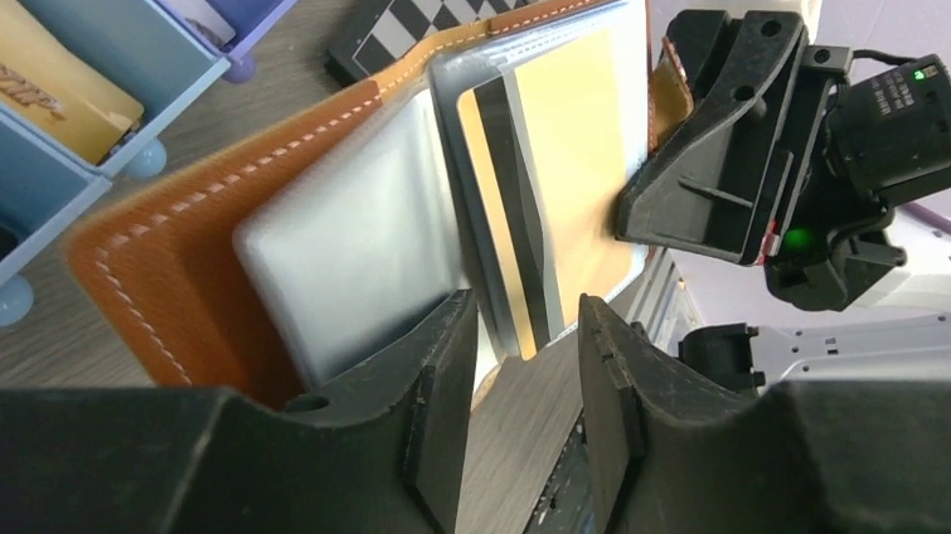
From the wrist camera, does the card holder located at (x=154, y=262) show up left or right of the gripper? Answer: left
